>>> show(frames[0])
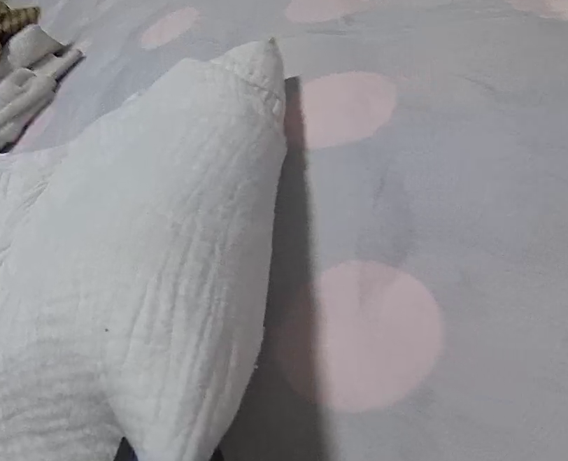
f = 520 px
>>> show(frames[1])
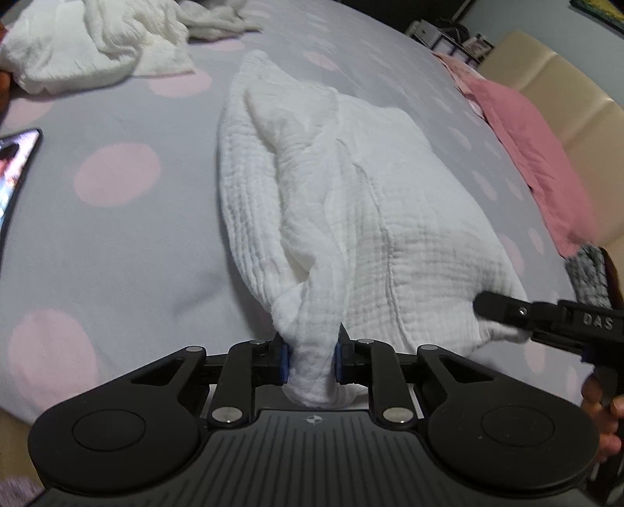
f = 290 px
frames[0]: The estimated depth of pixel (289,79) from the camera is 13.5 in.
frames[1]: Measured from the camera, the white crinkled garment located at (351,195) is 6.8 in away.
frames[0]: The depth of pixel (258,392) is 8.3 in.
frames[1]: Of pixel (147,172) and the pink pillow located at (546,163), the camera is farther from the pink pillow located at (546,163).
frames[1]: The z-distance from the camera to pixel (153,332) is 5.8 in.
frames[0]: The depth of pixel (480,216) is 8.6 in.
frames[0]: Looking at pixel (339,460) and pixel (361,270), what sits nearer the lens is pixel (339,460).
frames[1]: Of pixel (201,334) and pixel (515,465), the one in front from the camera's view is pixel (515,465).
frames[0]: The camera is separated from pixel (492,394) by 6.7 in.
